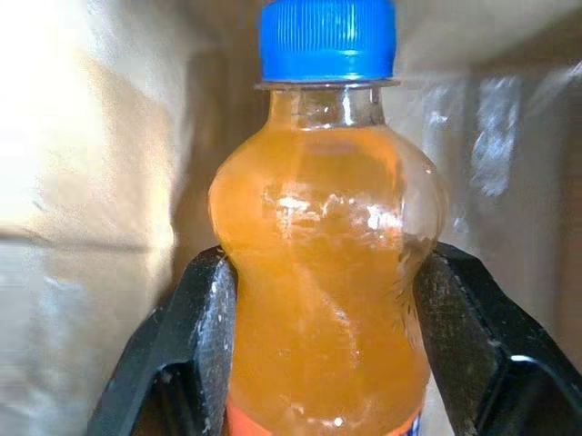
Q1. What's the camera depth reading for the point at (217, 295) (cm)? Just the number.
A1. 7.9

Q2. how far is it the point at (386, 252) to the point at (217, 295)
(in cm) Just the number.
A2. 3.8

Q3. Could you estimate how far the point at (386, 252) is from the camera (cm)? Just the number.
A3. 7.8

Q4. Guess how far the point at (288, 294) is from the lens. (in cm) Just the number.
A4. 8.4

